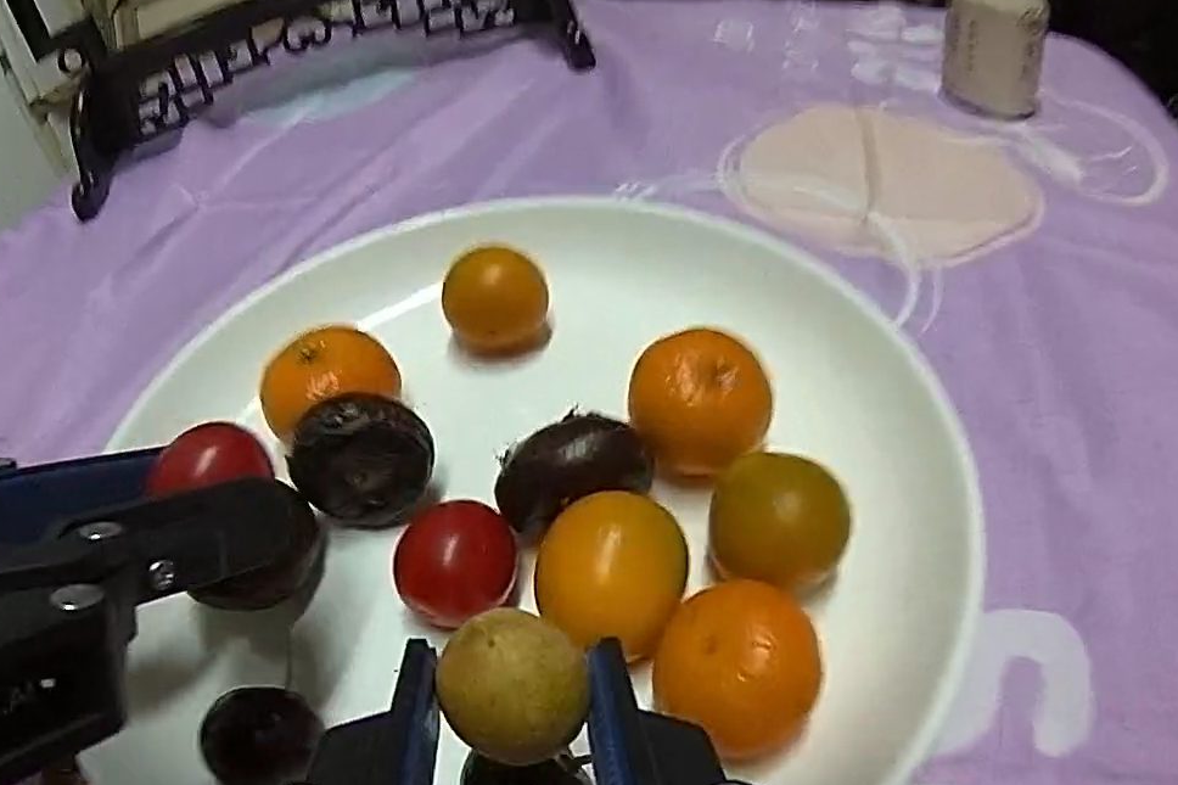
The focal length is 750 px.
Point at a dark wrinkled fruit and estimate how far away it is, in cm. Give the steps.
Pixel: (362, 455)
Edge pixels: (291, 446), (431, 474)
Span in pixels = √((431 - 291)² + (474 - 446)²) = 143 px
Actual span ≈ 4.0 cm
Distance from the camera = focal length × actual span / span in pixels = 750 × 4.0 / 143 = 21.0 cm
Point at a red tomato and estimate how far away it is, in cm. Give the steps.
Pixel: (456, 565)
Edge pixels: (397, 592), (514, 533)
Span in pixels = √((514 - 397)² + (592 - 533)²) = 131 px
Actual span ≈ 3.2 cm
Distance from the camera = focal length × actual span / span in pixels = 750 × 3.2 / 131 = 18.3 cm
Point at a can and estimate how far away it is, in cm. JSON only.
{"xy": [998, 5], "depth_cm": 29.7}
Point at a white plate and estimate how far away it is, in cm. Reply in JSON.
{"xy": [633, 274], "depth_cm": 26.0}
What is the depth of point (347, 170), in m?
0.400
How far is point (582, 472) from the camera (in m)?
0.179
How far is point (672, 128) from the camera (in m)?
0.372
